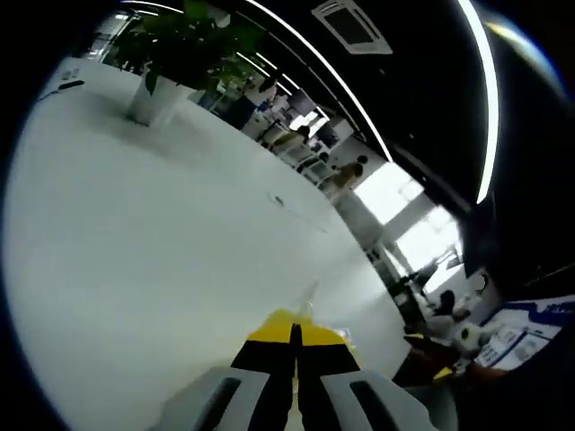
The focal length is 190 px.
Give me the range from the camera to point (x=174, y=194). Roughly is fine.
about 26 centimetres
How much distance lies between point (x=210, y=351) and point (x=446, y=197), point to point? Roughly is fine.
about 518 centimetres
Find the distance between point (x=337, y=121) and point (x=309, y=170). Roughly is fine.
about 353 centimetres
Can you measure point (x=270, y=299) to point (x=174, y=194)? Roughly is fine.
about 23 centimetres
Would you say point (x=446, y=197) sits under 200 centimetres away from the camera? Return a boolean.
false
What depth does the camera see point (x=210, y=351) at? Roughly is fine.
about 15 centimetres
